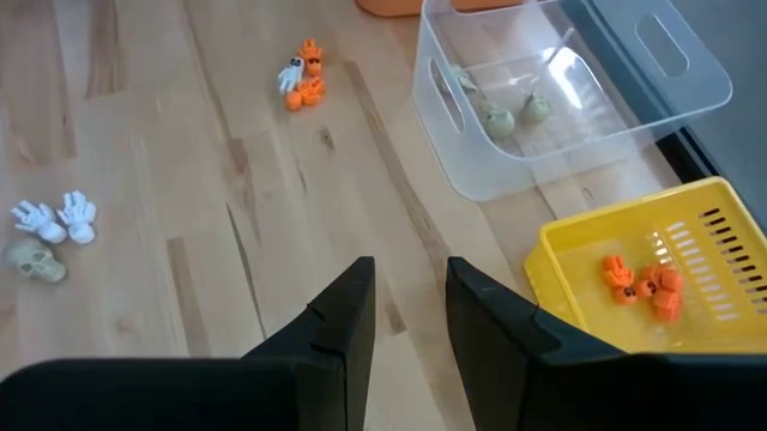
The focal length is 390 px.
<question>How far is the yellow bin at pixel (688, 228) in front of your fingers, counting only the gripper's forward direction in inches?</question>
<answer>It's 6.7in.</answer>
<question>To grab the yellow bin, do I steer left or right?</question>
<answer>Right, that's it.</answer>
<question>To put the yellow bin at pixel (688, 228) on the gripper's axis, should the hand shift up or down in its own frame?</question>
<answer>Move the gripper down.</answer>
